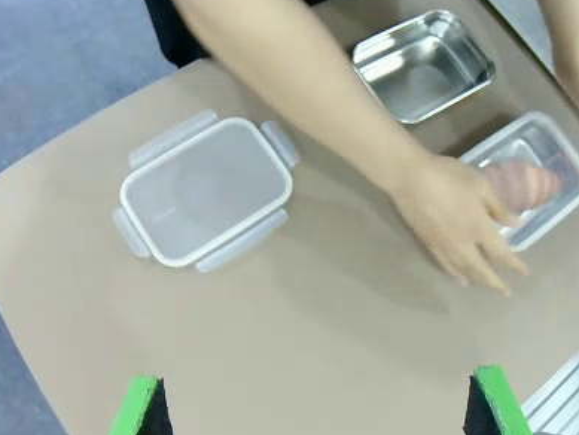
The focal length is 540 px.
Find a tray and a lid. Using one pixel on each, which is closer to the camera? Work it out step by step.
Tray: pixel (423, 64), depth ≈ 72.5 cm
Lid: pixel (204, 191), depth ≈ 62.1 cm
Compare the depths: 62.1 < 72.5
Closer to the camera: lid
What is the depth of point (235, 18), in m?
0.465
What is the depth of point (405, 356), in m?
0.613
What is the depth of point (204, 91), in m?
0.661
